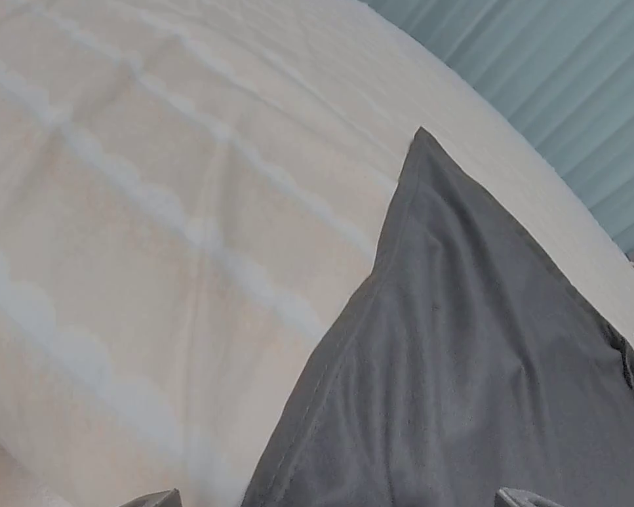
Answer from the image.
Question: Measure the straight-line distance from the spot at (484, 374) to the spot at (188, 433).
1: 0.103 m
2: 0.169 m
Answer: 2: 0.169 m

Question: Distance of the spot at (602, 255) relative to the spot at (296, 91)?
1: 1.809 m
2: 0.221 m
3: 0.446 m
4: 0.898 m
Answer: 4: 0.898 m

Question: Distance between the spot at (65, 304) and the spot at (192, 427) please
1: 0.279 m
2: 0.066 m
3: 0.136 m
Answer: 2: 0.066 m

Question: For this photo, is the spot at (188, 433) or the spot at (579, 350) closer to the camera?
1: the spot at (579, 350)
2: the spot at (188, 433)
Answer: 2: the spot at (188, 433)

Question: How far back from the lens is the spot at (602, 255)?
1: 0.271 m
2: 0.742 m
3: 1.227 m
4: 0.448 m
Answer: 2: 0.742 m

